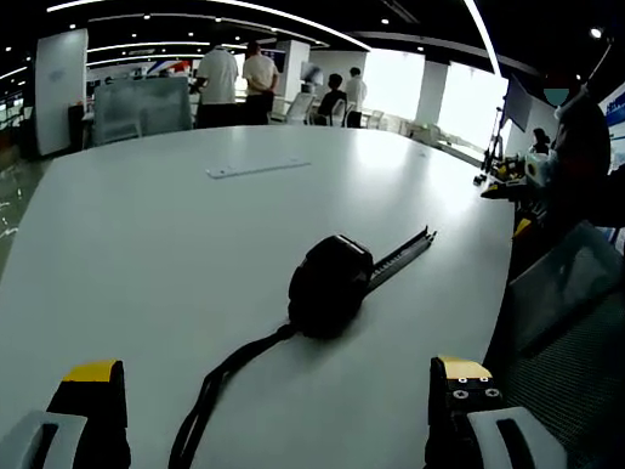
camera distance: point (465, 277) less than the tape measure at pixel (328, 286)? nope
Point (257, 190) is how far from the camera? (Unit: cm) 50.0 cm
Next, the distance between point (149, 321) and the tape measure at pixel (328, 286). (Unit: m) 0.179 m
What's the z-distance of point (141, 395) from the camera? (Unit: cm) 14.5 cm
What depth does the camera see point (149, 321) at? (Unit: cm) 20.8 cm
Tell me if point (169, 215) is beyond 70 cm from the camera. nope
